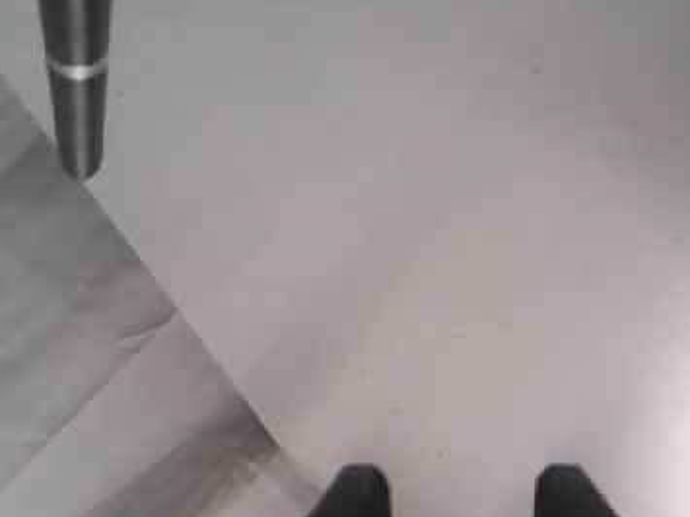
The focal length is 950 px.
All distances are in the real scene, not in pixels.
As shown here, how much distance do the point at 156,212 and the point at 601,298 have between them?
26.5 centimetres

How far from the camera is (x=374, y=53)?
15.7 cm

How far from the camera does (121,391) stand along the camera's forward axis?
2.400ft

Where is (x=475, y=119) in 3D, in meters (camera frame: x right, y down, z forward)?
(0.020, -0.022, 0.148)

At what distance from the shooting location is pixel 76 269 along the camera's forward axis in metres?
0.623

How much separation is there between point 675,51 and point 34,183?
50.1 centimetres

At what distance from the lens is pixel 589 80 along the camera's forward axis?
119 mm

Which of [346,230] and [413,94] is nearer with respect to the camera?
[413,94]

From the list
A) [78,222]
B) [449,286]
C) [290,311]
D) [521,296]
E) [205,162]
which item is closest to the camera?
[521,296]

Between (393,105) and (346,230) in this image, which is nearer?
(393,105)

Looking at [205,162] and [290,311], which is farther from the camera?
[290,311]

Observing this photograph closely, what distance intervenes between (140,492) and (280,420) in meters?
0.256

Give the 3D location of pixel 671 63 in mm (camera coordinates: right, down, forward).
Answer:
(37, -22, 106)

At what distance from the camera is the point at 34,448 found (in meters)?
0.689

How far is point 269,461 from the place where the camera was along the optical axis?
0.982 m

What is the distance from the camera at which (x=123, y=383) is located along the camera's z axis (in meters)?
0.725

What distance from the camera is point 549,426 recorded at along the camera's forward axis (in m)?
0.234

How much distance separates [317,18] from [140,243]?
1.123 feet

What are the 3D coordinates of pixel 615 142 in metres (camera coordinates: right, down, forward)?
(0.036, -0.015, 0.125)

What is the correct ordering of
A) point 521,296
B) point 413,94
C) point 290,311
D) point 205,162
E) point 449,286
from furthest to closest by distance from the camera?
point 290,311 → point 205,162 → point 449,286 → point 521,296 → point 413,94

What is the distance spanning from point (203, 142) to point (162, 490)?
644mm

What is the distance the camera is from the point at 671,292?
0.143 m

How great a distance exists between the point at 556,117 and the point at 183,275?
1.160 feet
